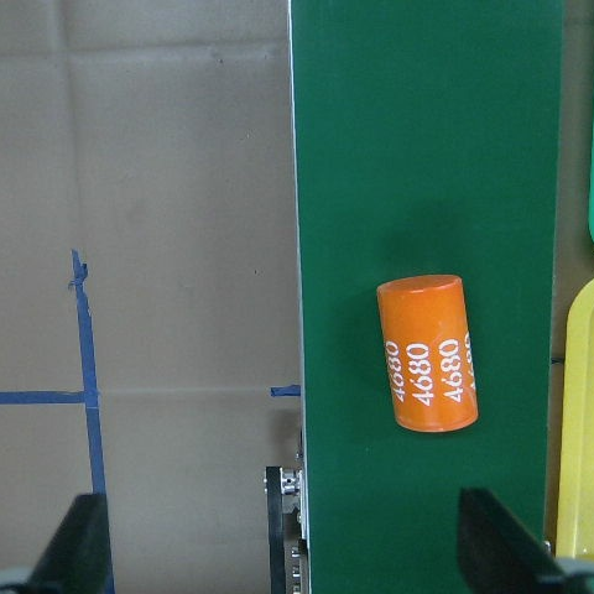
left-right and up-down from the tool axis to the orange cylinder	right: 0.087 meters, up: 0.039 meters
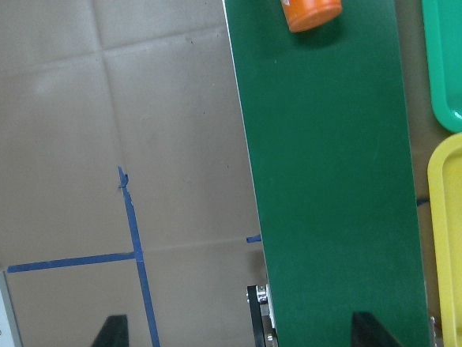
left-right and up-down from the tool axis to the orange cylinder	right: 0.067 meters, up: 0.191 meters
